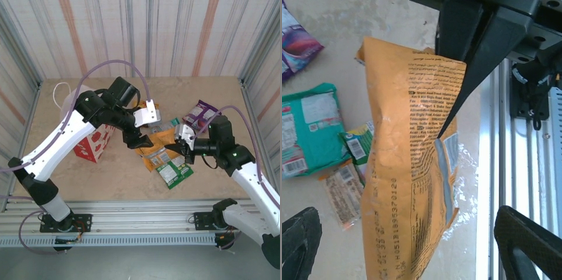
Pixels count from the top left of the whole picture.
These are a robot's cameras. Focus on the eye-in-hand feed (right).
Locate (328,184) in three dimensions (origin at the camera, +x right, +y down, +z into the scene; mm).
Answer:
(-154, 73, 363)

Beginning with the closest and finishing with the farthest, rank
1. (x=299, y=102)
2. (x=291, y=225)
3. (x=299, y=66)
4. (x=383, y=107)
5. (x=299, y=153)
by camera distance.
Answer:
1. (x=291, y=225)
2. (x=383, y=107)
3. (x=299, y=153)
4. (x=299, y=102)
5. (x=299, y=66)

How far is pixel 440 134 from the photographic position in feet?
0.490

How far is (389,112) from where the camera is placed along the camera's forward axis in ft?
0.348

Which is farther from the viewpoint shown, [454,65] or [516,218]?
[454,65]

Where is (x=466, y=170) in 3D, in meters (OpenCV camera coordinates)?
(0.078, 0.054, 0.407)

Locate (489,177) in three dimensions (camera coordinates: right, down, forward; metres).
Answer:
(0.118, 0.065, 0.411)

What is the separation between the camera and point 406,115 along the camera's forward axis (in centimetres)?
10.9

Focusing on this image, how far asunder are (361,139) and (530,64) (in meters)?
0.324

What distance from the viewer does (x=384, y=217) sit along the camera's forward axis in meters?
0.111

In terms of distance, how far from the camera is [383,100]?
105mm

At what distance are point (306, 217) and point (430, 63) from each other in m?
0.087

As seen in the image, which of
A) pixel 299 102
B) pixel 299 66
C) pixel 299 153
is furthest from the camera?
pixel 299 66

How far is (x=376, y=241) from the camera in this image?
0.114 meters

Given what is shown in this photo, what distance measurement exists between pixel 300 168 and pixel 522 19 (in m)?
0.354

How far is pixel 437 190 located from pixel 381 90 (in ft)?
0.251

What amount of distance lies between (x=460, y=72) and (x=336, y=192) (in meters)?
0.311

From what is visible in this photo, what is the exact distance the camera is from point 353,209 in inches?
13.99

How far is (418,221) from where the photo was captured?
0.392 ft

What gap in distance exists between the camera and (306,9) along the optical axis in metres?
0.459

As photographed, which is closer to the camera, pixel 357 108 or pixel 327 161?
pixel 327 161

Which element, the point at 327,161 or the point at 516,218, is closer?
the point at 516,218

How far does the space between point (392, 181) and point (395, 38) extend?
0.420 metres
